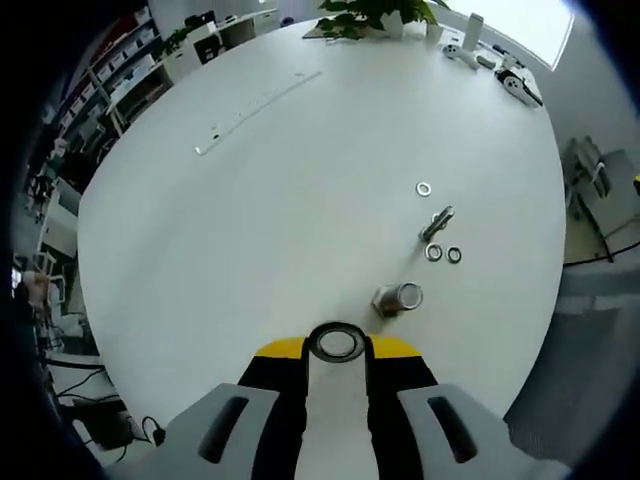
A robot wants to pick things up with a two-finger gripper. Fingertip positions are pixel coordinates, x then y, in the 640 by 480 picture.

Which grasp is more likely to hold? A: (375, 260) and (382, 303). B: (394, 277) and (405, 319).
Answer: B

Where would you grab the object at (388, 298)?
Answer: [[377, 314], [415, 281]]

